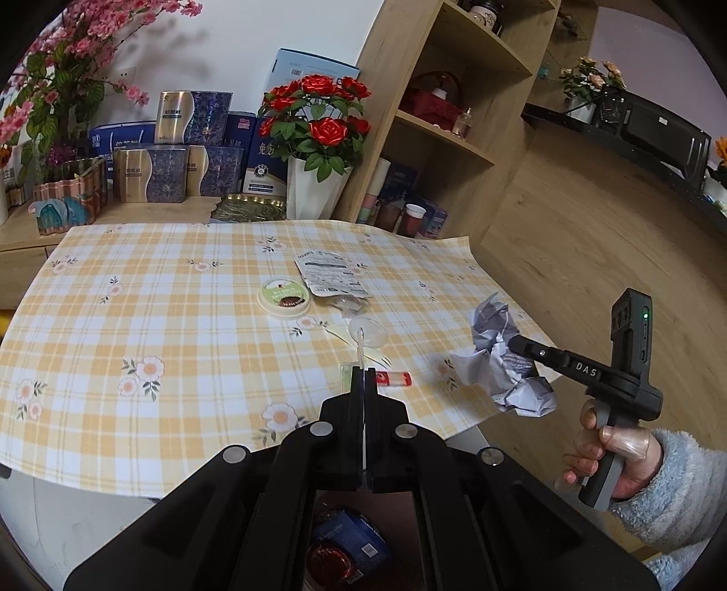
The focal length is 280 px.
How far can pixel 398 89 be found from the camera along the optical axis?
20.68 inches

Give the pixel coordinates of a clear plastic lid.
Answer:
(367, 330)

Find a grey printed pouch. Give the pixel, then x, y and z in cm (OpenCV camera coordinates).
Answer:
(328, 274), at (-5.9, -4.9, 49.9)

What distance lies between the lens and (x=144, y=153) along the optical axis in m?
0.504

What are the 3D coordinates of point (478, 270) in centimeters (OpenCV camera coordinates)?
(38.7, -10.6, 86.9)

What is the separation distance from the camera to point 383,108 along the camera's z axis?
579mm

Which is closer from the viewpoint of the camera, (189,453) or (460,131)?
(189,453)

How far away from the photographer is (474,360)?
26.2cm

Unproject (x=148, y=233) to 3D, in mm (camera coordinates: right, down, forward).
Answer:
(-446, -143, 449)

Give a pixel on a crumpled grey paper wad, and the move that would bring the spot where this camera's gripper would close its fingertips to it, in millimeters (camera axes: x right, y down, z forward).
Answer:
(503,359), offset (140, 22, 117)

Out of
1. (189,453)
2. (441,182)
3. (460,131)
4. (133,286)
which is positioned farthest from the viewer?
(441,182)

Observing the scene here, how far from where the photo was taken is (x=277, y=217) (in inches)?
28.90

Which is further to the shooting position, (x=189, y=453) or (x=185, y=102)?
(x=185, y=102)

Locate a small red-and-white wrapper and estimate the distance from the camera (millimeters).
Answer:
(394, 378), 385 millimeters

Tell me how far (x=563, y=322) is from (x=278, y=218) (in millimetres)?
897

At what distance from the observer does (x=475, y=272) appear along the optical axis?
2.761 ft

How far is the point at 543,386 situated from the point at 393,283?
15.68 inches

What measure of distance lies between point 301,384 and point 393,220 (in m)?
0.681

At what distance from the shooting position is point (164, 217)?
569mm

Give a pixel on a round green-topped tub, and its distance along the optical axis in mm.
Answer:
(284, 296), 424 mm

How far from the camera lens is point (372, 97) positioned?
62.3 cm

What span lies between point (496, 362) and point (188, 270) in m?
0.475
